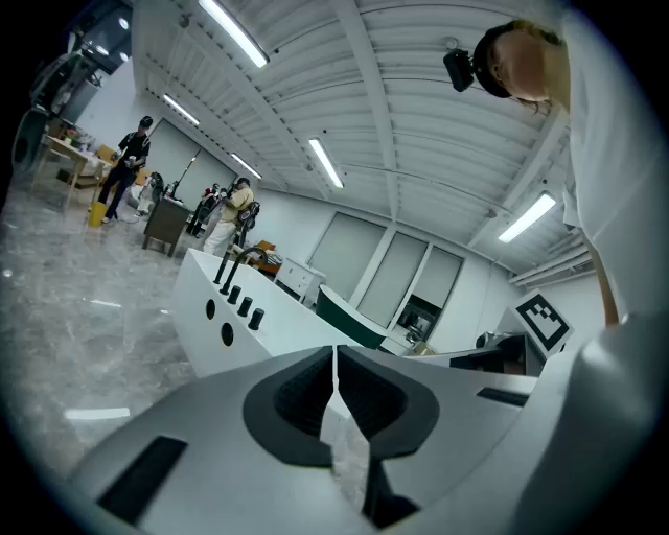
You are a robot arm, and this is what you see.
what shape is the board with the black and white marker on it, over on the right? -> It's a square, tilted in the view.
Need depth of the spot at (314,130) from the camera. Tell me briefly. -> Depth: 219 cm.
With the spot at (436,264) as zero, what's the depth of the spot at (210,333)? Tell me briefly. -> Roughly -248 cm.
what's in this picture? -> A fisheye view past a gripper's jaws into a bright white room with a shiny floor, a white basin with a black faucet, and several people standing around.
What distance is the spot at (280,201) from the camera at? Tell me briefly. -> About 521 cm.
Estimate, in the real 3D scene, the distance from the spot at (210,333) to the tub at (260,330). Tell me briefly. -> 32 cm
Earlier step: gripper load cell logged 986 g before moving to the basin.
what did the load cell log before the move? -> It logged 986 g.
